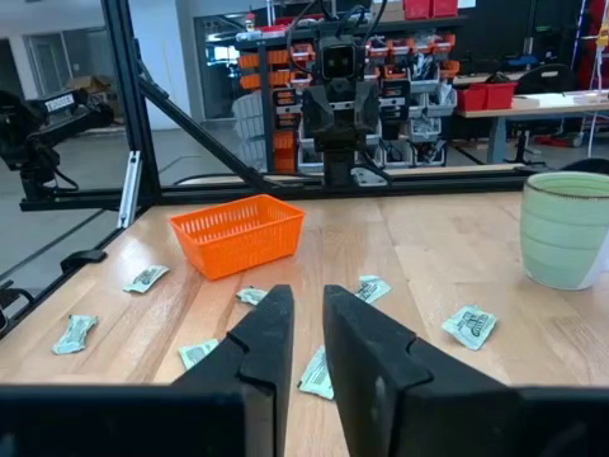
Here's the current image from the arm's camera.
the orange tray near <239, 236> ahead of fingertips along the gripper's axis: 14 inches
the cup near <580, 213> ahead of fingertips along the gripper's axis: 10 inches
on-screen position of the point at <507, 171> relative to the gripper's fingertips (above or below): Above
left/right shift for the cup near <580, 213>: Right by 11 inches
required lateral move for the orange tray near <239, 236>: Left
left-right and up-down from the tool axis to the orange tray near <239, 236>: Left by 2 inches; down by 5 inches
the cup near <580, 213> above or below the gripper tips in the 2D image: Above
